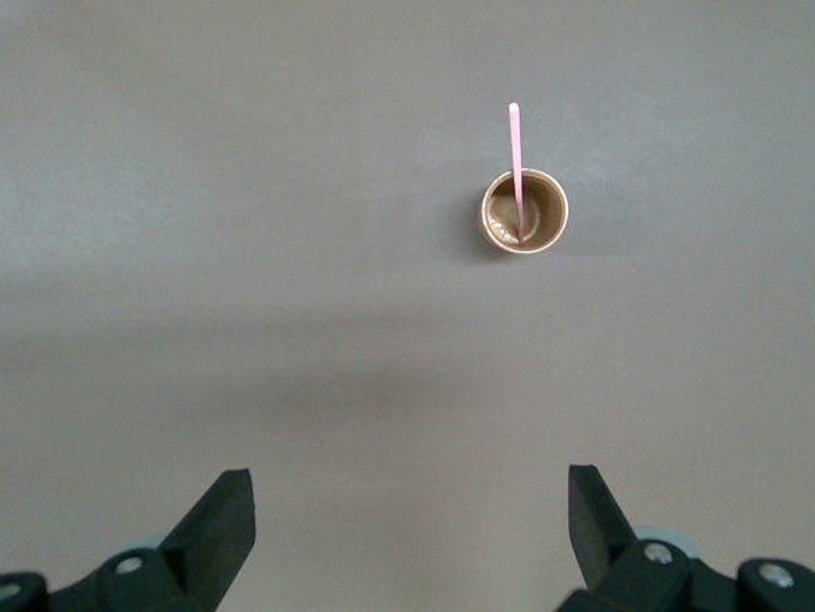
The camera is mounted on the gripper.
> Give me the fingertip distance to the chopstick @ 516,170. Give it in centimetres.
38.9
